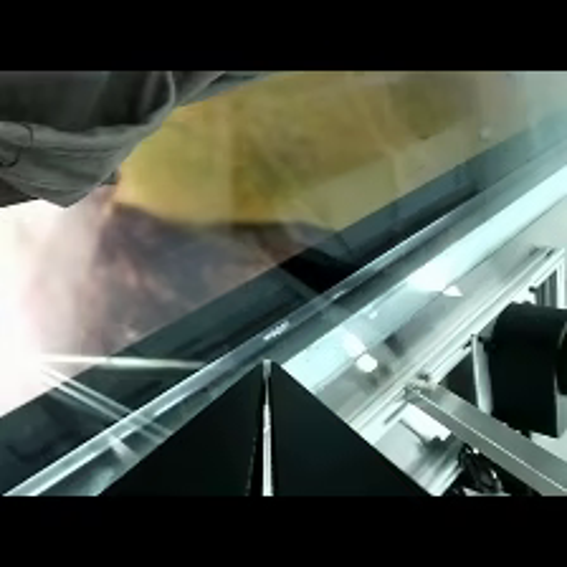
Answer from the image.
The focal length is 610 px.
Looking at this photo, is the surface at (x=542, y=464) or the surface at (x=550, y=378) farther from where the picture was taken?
surface at (x=550, y=378)
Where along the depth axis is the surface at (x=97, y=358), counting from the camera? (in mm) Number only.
370
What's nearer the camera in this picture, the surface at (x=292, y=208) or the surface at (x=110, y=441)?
surface at (x=110, y=441)
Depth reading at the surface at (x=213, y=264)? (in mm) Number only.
423
